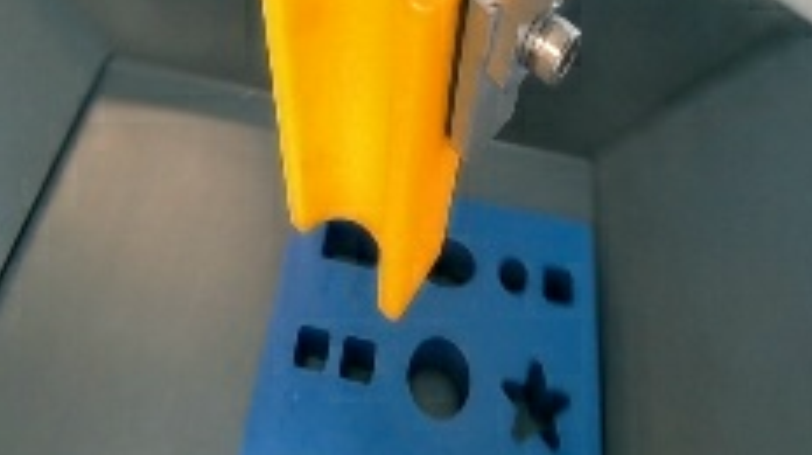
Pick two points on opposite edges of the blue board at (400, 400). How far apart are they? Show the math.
Physical size ≈ 23.0 cm
Opposite edges: (253, 400), (596, 400)
Size in pixels = 596 - 253 = 343 px
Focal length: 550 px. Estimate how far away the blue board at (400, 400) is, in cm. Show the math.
Distance from the camera = focal length · physical size / size in pixels = 550 · 23.0 / 343 = 36.9 cm
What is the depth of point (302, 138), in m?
0.16
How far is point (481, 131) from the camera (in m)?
0.12
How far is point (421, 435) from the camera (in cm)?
35.5
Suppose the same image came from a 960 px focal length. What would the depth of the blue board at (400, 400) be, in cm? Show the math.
Distance from the camera = focal length · physical size / size in pixels = 960 · 23.0 / 343 = 64.4 cm
